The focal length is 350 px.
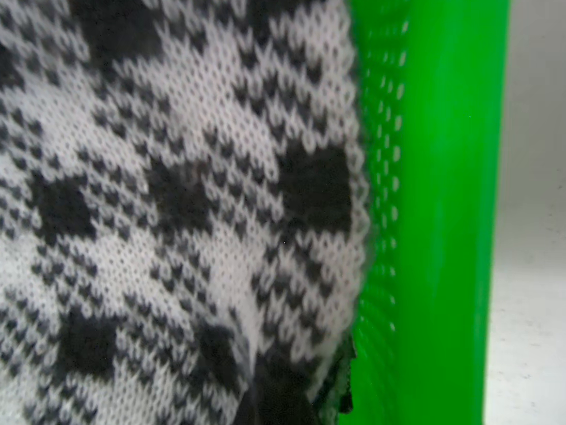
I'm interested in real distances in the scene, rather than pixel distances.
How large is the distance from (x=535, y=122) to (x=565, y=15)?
40 mm

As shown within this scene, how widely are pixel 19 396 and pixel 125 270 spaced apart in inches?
2.68

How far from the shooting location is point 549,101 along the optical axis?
151mm

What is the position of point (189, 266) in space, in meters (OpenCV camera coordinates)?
(-0.027, 0.014, 0.098)

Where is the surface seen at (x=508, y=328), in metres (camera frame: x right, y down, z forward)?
(0.102, 0.049, 0.164)

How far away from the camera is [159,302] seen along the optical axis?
0.104m

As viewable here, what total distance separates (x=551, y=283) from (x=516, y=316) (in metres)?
0.020

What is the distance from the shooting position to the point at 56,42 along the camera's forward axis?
8.6cm

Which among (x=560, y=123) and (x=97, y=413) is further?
(x=560, y=123)

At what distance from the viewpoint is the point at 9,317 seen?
0.383 feet

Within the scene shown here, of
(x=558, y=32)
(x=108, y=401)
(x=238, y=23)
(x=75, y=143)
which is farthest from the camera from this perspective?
(x=558, y=32)

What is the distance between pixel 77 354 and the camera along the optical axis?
111mm

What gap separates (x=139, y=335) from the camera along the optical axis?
0.346ft

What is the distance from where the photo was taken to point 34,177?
0.097m

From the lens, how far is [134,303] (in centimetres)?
10.5

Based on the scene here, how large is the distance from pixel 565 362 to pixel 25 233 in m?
0.221

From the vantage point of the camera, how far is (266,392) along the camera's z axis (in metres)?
0.082

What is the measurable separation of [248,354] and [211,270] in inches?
0.90

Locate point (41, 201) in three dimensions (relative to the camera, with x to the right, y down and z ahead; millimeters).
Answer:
(-72, -3, 99)

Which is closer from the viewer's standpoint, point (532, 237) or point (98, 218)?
point (98, 218)

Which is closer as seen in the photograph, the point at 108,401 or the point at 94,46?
the point at 94,46

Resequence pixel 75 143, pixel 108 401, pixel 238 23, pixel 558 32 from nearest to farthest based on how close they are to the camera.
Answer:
pixel 238 23, pixel 75 143, pixel 108 401, pixel 558 32
